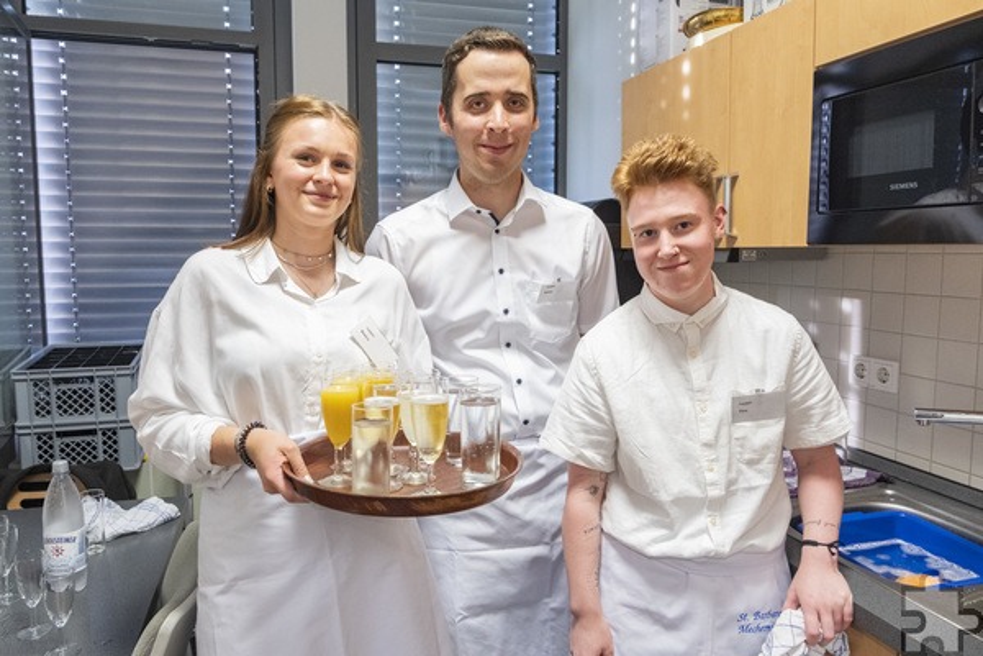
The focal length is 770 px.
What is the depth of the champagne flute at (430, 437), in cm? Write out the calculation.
Edge pixels: (429, 393), (429, 493)
Actual size ≈ 17.5 cm
Apparent size = 493 − 393 = 100 px
Depth = focal length × actual size ÷ apparent size = 770 × 17.5 ÷ 100 = 134.8 cm
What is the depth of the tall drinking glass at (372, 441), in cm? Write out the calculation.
Edge pixels: (372, 399), (372, 495)
Actual size ≈ 15.5 cm
Apparent size = 495 − 399 = 96 px
Depth = focal length × actual size ÷ apparent size = 770 × 15.5 ÷ 96 = 124.3 cm
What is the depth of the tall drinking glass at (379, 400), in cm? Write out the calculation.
Edge pixels: (383, 382), (393, 490)
Actual size ≈ 18.7 cm
Apparent size = √((393 − 383)² + (490 − 382)²) = 108 px
Depth = focal length × actual size ÷ apparent size = 770 × 18.7 ÷ 108 = 133.3 cm
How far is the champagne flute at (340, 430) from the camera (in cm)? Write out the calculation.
Edge pixels: (340, 377), (340, 483)
Actual size ≈ 17.7 cm
Apparent size = 483 − 377 = 106 px
Depth = focal length × actual size ÷ apparent size = 770 × 17.7 ÷ 106 = 128.6 cm
